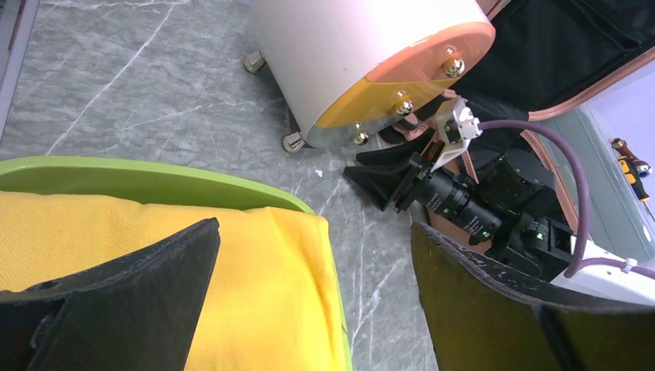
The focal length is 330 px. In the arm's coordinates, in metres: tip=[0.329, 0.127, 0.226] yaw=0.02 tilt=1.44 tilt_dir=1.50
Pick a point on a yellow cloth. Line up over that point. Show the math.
Yellow cloth: pixel (232, 294)
Spot straight below the gripper: (186, 303)
Offset right in the picture ≈ 0.014 m
Offset up in the picture ≈ -0.003 m
Picture right, in the arm's axes = (cos(yaw), sin(yaw)) = (cos(0.02), sin(0.02)) = (1.000, 0.020)
Picture up, in the arm's axes = (-sin(yaw), cos(yaw)) = (-0.020, 1.000)
Move = offset right × picture right + offset up × picture up = 0.014 × (1.000, 0.020) + (-0.003) × (-0.020, 1.000) = (0.014, -0.003) m
Goal = tip + move = (0.329, 0.127) + (0.014, -0.003) = (0.343, 0.124) m
Length of the move = √(0.014² + (-0.003)²) = 0.014 m
Lined up before the move (within 0.02 m)? 0.014 < 0.02, so yes
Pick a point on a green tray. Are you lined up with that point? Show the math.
Green tray: pixel (154, 174)
Spot straight below the gripper: (186, 303)
Offset right in the picture ≈ -0.061 m
Offset up in the picture ≈ 0.073 m
Picture right, in the arm's axes = (cos(yaw), sin(yaw)) = (cos(0.02), sin(0.02)) = (1.000, 0.020)
Picture up, in the arm's axes = (-sin(yaw), cos(yaw)) = (-0.020, 1.000)
Move = offset right × picture right + offset up × picture up = -0.061 × (1.000, 0.020) + 0.073 × (-0.020, 1.000) = (-0.062, 0.072) m
Goal = tip + move = (0.329, 0.127) + (-0.062, 0.072) = (0.267, 0.199) m
Length of the move = √((-0.062)² + 0.072²) = 0.095 m
Lined up (within 0.02 m)? 0.095 ≥ 0.02, so no
